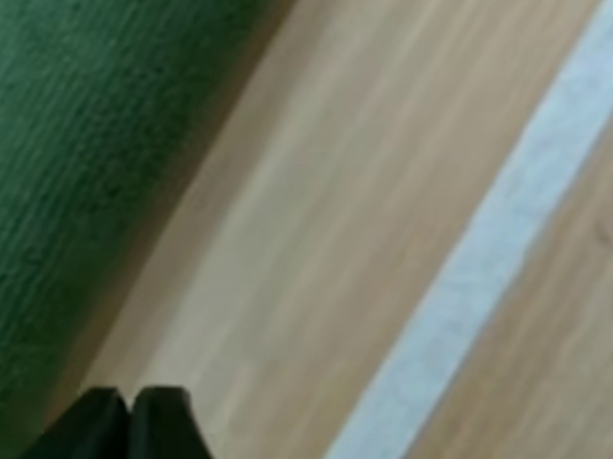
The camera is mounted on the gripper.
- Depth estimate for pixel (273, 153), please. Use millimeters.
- 182mm
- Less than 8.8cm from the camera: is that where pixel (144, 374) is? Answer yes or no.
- no
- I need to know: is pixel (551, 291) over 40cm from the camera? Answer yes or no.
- no
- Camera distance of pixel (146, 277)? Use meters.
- 0.183m
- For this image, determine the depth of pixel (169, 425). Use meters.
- 0.102m
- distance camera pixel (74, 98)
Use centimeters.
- 16.0cm
